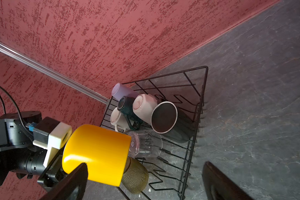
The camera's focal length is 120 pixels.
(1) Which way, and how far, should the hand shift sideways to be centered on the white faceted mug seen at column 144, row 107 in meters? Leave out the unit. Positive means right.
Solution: +0.005
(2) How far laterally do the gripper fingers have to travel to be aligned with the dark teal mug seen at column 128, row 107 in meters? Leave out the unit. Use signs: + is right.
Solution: -0.049
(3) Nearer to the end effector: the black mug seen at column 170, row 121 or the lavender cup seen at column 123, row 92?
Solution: black mug
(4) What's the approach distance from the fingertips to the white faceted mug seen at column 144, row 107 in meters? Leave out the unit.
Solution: 0.242
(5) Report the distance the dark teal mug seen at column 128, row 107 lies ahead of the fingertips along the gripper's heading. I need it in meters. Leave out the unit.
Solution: 0.313
